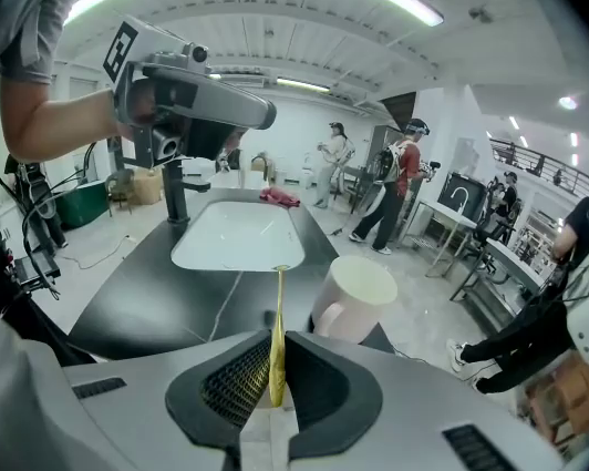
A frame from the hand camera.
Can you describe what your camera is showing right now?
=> A gripper holds a thin golden utensil beside a pale mug at a black counter with a white basin, while several people stand around a bright, white-walled room, some of them wearing headgear and backpacks.
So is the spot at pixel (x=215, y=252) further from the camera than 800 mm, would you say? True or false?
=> False
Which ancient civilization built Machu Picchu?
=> Machu Picchu was built by the Inca.
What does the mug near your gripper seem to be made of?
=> Glazed ceramic
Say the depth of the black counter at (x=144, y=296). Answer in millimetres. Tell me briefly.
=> The camera is 192 mm from the black counter at (x=144, y=296).
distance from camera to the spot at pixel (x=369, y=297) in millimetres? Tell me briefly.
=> I'd say 156 mm.
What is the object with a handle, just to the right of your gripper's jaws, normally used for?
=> It is normally used for drinking hot or cold beverages.
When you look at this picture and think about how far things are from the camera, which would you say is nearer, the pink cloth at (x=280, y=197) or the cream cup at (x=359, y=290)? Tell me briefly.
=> The cream cup is closer.
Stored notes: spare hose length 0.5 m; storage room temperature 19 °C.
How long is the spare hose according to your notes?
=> The spare hose is 0.5 m long.
